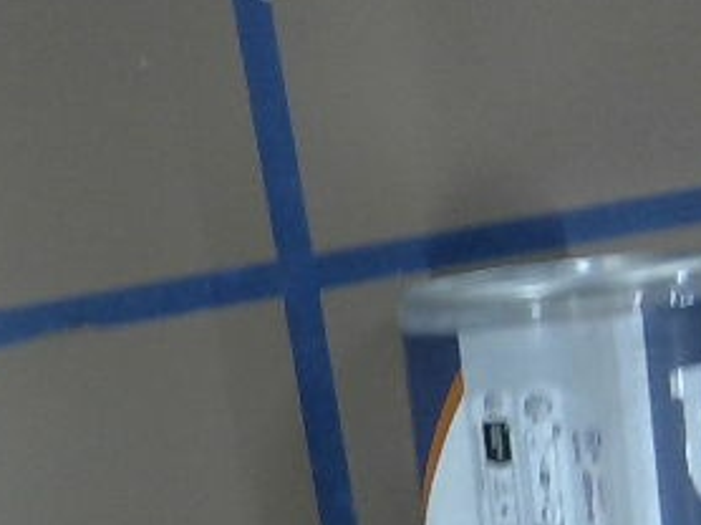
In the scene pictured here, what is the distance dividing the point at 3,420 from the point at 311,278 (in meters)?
0.090

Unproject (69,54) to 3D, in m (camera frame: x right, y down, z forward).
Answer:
(-0.073, -0.054, 0.304)

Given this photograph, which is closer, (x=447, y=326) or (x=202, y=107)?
(x=447, y=326)

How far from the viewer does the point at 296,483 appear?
31.3 cm

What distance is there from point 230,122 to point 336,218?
3.7 centimetres

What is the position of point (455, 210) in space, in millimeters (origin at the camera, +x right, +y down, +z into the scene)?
(27, -13, 320)

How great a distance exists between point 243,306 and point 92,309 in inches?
1.58

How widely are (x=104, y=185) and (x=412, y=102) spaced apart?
84 millimetres

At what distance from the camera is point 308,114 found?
314mm

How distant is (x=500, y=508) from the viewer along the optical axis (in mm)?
257

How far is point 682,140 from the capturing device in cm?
33.0

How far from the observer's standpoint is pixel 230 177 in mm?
310

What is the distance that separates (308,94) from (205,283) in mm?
56

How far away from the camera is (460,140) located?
320 millimetres

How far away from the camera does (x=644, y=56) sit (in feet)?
1.077

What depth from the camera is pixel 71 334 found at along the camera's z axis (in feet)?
0.994

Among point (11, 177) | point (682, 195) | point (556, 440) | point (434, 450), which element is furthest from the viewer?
point (682, 195)

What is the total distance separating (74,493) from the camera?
30.3 cm

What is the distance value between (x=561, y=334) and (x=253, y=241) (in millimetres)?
94

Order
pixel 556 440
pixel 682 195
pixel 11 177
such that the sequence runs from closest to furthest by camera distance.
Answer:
1. pixel 556 440
2. pixel 11 177
3. pixel 682 195

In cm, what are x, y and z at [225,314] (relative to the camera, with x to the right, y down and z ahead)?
(-3.3, 1.4, 31.0)

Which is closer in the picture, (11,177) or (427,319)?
(427,319)
